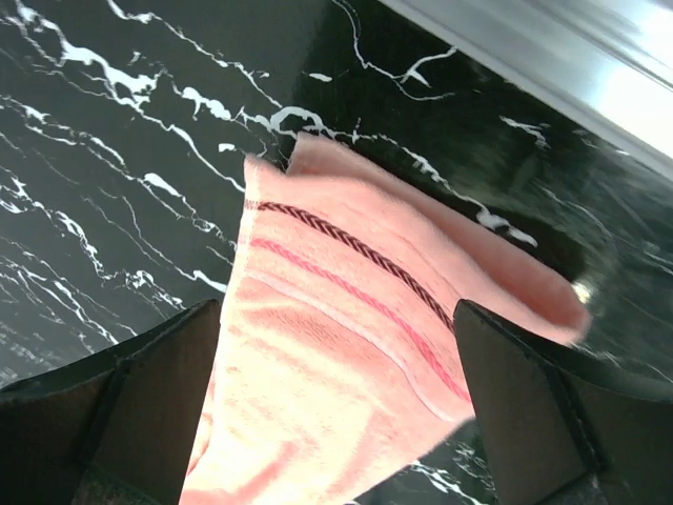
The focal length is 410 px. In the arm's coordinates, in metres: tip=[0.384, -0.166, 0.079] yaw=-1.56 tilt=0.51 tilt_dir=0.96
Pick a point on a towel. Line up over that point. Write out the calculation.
Towel: at (338, 383)
Spot straight below the gripper: (388, 234)
Error right in the picture ≈ -0.033 m
Error up in the picture ≈ -0.137 m
Picture right, in the arm's axes = (cos(yaw), sin(yaw)) = (cos(-1.56), sin(-1.56)) = (0.011, -1.000)
Picture up, in the arm's axes = (-sin(yaw), cos(yaw)) = (1.000, 0.011)
Move = error right × picture right + error up × picture up = -0.033 × (0.011, -1.000) + (-0.137) × (1.000, 0.011) = (-0.137, 0.031) m
Target = tip + move = (0.384, -0.166) + (-0.137, 0.031) = (0.247, -0.135) m
Distance to move = √((-0.137)² + 0.031²) = 0.140 m
Lined up to begin with (within 0.02 m)? 0.140 ≥ 0.02, so no
